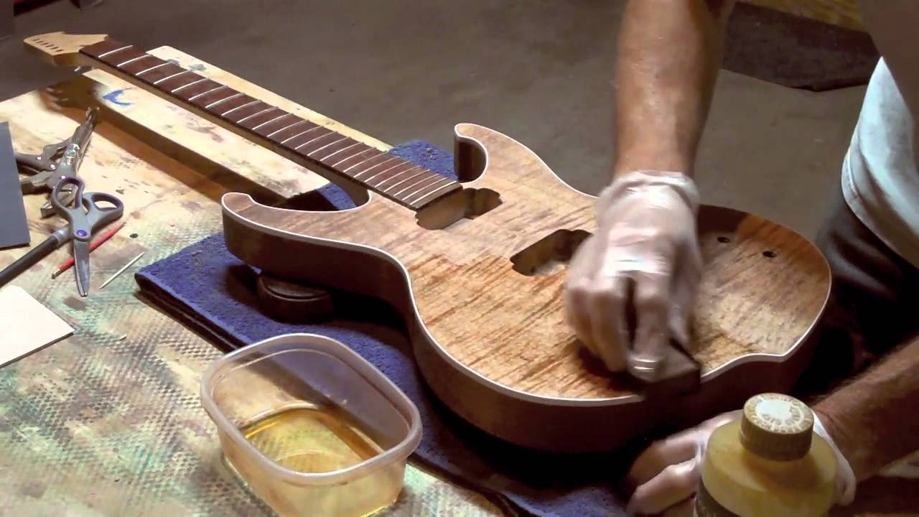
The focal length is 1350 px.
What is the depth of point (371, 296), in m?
1.121
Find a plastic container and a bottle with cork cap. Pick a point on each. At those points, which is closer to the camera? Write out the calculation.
Plastic container: pixel (311, 426), depth ≈ 100.7 cm
Bottle with cork cap: pixel (768, 464), depth ≈ 76.1 cm
Compare the depths: 76.1 < 100.7
Closer to the camera: bottle with cork cap
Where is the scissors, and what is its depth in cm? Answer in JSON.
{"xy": [56, 162], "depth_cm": 131.5}
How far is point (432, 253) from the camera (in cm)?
109.2
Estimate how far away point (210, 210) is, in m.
1.283
